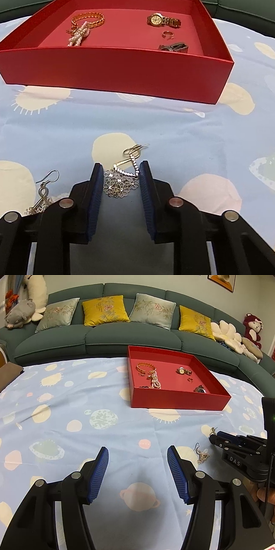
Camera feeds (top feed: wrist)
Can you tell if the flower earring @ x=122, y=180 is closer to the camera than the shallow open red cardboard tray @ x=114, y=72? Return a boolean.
true
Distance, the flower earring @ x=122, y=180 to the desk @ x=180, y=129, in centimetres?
around 6.2 centimetres
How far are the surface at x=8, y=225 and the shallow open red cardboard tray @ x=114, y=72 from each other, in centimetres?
around 13.3 centimetres
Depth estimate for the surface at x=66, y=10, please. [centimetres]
around 26.4 centimetres
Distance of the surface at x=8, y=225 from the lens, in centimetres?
around 5.6 centimetres
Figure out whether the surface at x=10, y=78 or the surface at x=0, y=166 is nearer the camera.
the surface at x=0, y=166
